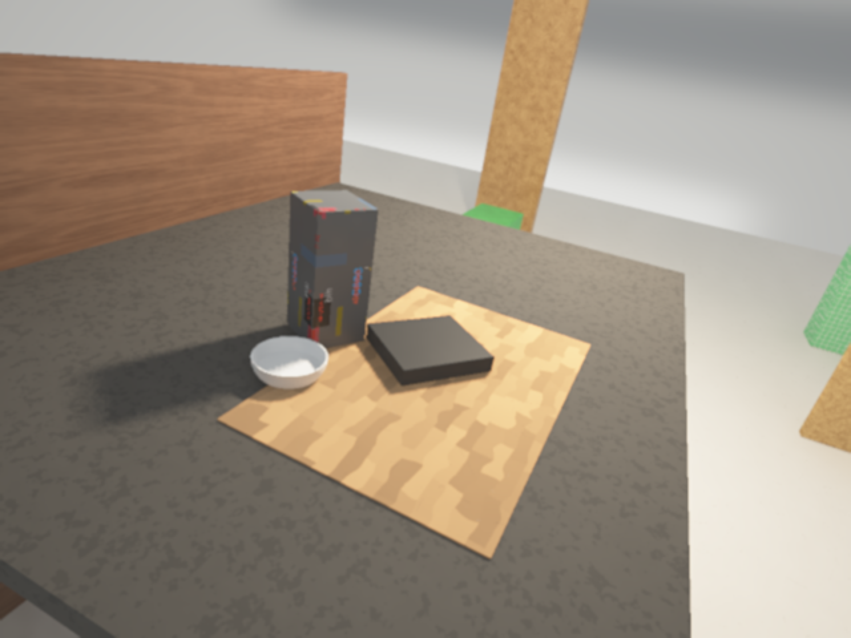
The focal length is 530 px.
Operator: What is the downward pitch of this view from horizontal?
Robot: ~27 deg
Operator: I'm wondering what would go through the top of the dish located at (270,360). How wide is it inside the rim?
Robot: ~8.3 centimeters
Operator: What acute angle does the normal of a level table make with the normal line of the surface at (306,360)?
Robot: ~2 deg
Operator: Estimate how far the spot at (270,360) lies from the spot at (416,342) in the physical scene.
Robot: ~18.1 centimeters
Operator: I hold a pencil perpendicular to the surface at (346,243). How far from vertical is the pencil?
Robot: ~90 deg
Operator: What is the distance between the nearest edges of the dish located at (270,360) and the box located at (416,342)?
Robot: ~7.3 centimeters
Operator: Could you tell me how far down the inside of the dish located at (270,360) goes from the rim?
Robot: ~1.7 centimeters
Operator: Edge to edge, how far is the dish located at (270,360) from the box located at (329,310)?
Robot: ~0.8 centimeters
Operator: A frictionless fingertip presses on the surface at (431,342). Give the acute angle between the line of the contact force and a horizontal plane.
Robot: ~90 deg
